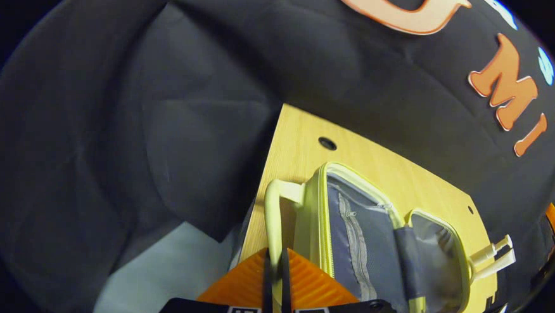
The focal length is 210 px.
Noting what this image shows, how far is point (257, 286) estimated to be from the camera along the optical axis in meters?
0.09

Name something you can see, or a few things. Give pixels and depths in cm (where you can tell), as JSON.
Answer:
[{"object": "wooden table", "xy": [380, 166]}, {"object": "pale yellow suitcase", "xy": [367, 242], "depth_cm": 24.5}]

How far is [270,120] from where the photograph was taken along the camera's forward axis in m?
0.64

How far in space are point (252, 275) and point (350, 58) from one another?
531 millimetres

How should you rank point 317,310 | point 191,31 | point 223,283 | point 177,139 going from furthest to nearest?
1. point 177,139
2. point 191,31
3. point 223,283
4. point 317,310

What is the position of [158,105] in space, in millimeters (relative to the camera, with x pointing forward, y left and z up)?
(458, 315, 159)

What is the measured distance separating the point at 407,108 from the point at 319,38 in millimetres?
344

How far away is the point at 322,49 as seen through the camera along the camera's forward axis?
0.43 m

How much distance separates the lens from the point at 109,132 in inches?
15.25

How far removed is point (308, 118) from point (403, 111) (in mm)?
302

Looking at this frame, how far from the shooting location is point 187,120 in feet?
1.72

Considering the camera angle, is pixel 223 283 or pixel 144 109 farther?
pixel 144 109

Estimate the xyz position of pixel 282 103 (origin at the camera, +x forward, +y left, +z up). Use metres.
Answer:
(0.607, -0.017, 0.187)

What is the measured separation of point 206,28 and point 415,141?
0.74 meters

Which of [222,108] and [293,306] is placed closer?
[293,306]

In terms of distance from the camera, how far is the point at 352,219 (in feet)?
0.86

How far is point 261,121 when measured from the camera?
0.62 meters

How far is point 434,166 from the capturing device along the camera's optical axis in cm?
63.7
